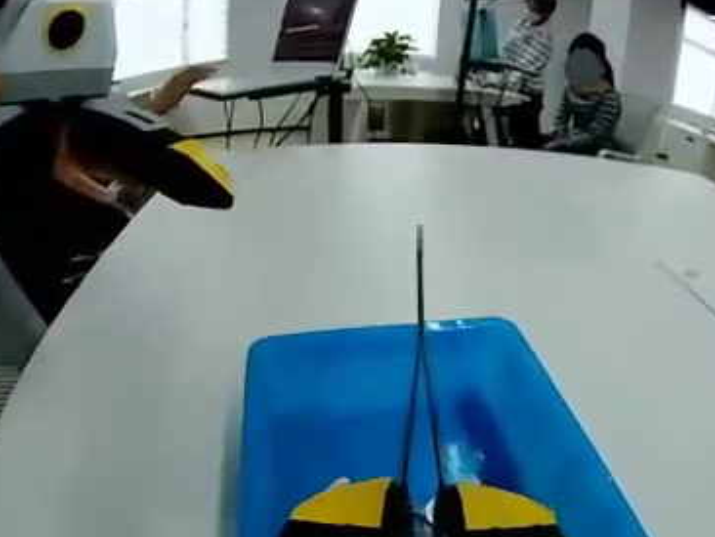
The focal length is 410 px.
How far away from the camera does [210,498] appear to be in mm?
158

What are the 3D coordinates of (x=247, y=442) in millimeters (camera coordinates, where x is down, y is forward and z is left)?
(59, 131, 40)

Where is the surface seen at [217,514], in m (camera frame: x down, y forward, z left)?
(0.105, 0.151, 0.066)

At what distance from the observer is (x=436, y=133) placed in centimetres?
285.2

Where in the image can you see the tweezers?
(420,350)

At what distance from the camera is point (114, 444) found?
0.589 feet

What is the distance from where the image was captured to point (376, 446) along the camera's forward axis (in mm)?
183

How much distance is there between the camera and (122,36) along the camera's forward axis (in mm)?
3597

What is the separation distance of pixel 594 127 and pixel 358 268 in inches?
79.77

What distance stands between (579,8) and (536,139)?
2.87m

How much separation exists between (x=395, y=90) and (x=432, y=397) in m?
2.13

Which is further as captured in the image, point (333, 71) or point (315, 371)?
point (333, 71)

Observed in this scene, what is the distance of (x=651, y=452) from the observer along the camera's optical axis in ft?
0.53

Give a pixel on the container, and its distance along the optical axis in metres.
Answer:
[329, 409], 0.192 metres

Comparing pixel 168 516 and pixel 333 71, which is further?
pixel 333 71

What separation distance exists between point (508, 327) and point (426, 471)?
77 millimetres

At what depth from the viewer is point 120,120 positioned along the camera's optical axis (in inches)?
7.50

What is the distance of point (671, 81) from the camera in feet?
10.02

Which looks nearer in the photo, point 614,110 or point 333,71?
point 333,71
